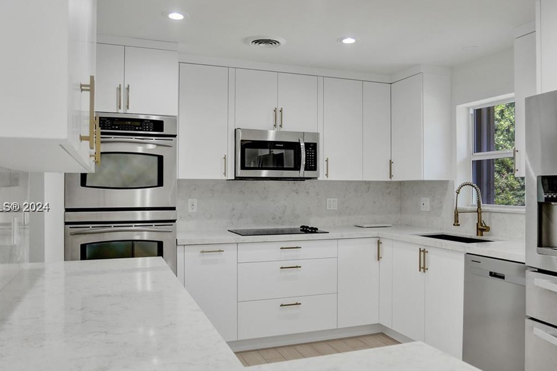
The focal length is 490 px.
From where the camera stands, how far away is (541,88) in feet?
7.83

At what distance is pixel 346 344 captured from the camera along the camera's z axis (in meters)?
3.77

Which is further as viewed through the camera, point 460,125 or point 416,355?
point 460,125

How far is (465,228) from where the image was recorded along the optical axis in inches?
152

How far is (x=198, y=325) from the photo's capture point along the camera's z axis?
1.28m

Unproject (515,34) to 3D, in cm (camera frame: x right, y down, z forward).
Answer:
(150, -95, 304)

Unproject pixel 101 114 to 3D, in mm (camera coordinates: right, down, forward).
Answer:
(-1181, -474, 3411)

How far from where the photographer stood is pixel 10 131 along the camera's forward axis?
0.79 m

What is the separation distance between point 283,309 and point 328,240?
63 cm

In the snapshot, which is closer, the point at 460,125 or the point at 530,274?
the point at 530,274

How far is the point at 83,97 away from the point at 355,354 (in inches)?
35.5

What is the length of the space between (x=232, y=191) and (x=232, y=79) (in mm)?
934

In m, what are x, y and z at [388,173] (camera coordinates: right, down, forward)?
(0.98, -0.11, 4.30)

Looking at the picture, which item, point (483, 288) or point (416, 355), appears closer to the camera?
point (416, 355)

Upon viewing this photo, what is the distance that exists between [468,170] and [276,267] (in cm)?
179

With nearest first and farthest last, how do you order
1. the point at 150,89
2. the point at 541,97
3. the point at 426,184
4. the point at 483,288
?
the point at 541,97, the point at 483,288, the point at 150,89, the point at 426,184

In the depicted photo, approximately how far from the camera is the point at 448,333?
311 cm

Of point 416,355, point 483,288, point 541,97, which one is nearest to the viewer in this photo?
point 416,355

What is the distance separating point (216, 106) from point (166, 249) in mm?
1161

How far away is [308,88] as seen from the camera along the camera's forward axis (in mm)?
4120

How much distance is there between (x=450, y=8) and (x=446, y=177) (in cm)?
161

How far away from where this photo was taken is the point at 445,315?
3.15 metres

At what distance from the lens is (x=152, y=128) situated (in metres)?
3.52
